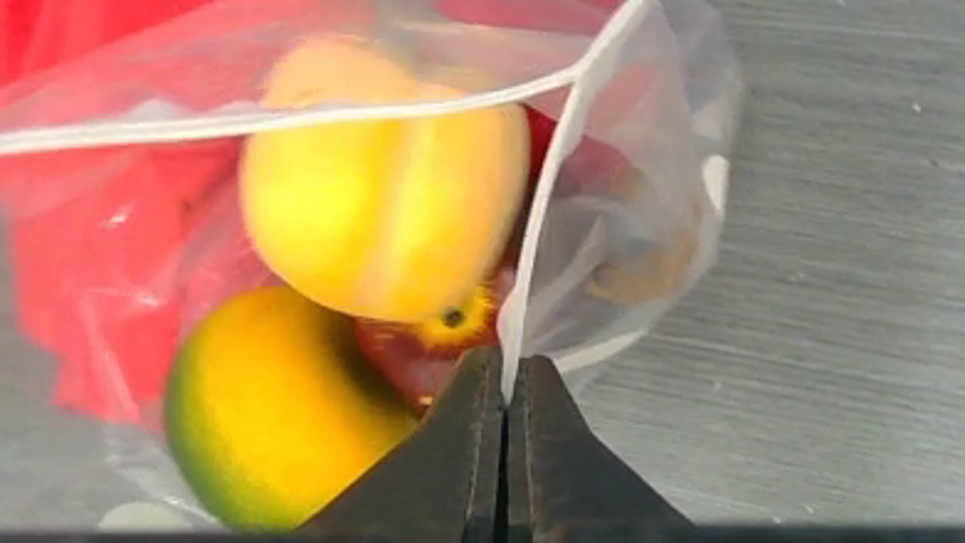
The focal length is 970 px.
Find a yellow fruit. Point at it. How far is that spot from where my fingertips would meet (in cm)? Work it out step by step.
Where the fingertips would meet: at (505, 374), depth ≈ 14.9 cm
Yellow fruit: at (282, 418), depth ≈ 25.3 cm
Ahead = object depth - fingertip depth = 25.3 - 14.9 = 10.4 cm
Right of the fingertips ≈ -6.0 cm
Down from the fingertips ≈ 2.4 cm
Distance = √(ahead² + right² + down²) = √(10.4² + (-6.0)² + 2.4²) = 12.2 cm
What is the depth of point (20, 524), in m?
0.411
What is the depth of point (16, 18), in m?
0.404
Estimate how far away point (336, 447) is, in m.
0.252
